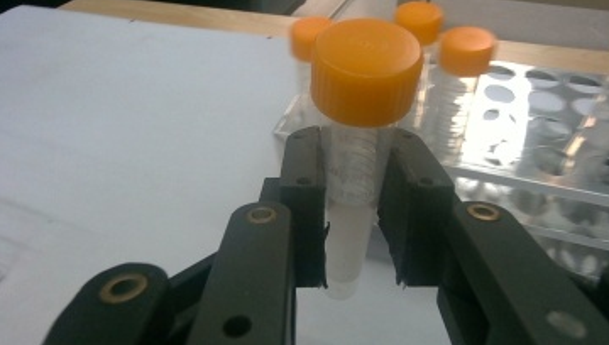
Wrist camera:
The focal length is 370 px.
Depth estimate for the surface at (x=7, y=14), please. Approx. 52.8 centimetres
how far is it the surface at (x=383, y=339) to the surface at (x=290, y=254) Approx. 14.7 centimetres
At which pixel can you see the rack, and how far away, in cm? (x=560, y=188), 15.3 centimetres
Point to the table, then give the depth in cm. (x=93, y=112), 34.6 centimetres
